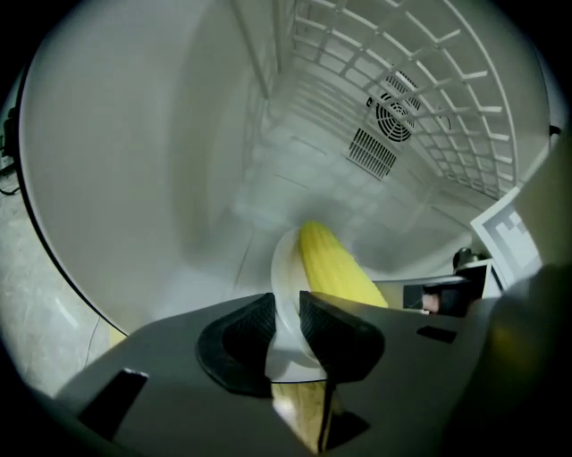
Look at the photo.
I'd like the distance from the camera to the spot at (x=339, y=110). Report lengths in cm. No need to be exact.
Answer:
About 15cm
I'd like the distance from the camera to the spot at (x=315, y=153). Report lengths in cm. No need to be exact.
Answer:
About 18cm
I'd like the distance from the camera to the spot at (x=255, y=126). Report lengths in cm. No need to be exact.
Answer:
About 14cm
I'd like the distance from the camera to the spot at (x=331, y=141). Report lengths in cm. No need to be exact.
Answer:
About 17cm
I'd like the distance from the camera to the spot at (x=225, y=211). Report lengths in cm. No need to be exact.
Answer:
About 18cm
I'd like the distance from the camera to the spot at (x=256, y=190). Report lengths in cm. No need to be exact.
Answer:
About 20cm
